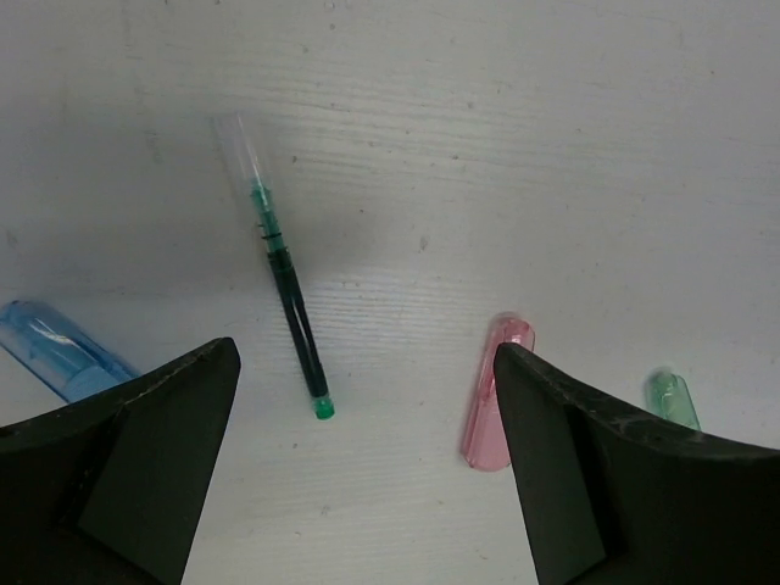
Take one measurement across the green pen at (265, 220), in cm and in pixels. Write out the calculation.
Actual size ≈ 13.9 cm
Edges: (229, 115), (333, 413)
Apparent size = √((333 − 229)² + (413 − 115)²) = 316 px
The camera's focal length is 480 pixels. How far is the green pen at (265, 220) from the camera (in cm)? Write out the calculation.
Distance from the camera = focal length × actual size ÷ apparent size = 480 × 13.9 ÷ 316 = 21.1 cm
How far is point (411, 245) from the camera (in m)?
0.222
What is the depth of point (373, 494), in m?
0.258
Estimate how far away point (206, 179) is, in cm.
19.2
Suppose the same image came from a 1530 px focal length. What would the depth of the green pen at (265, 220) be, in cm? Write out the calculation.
Distance from the camera = focal length × actual size ÷ apparent size = 1530 × 13.9 ÷ 316 = 67.3 cm
